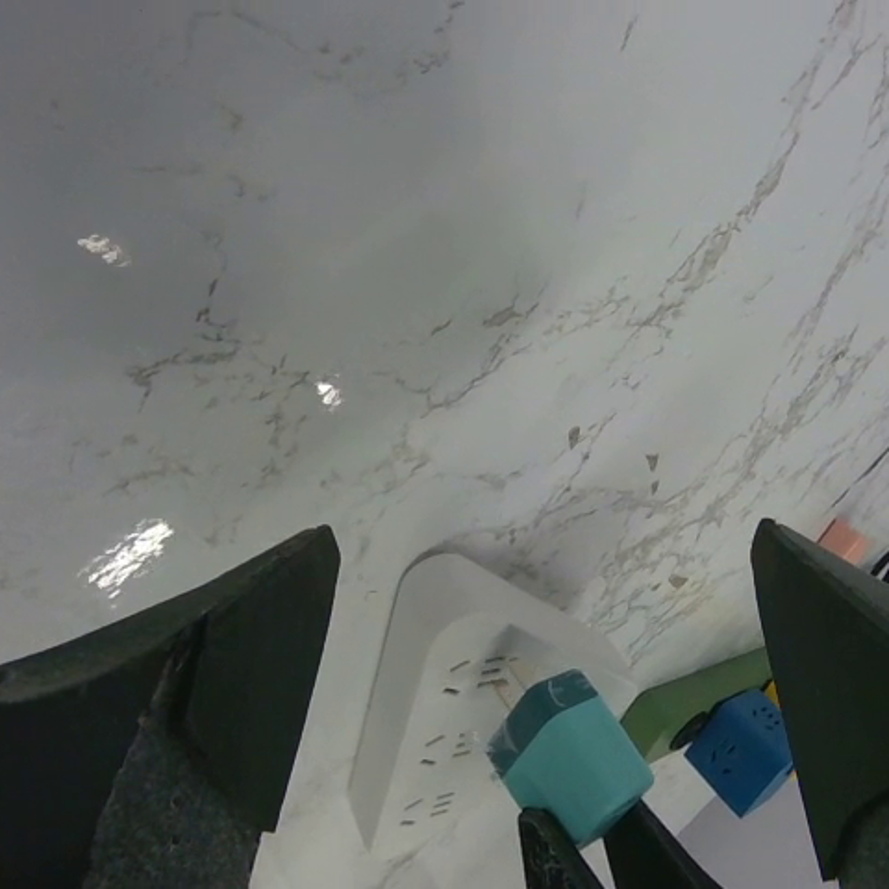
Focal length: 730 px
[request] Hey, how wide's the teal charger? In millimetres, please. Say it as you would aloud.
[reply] forty-two millimetres
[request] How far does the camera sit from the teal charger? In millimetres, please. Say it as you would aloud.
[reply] two hundred twenty-four millimetres
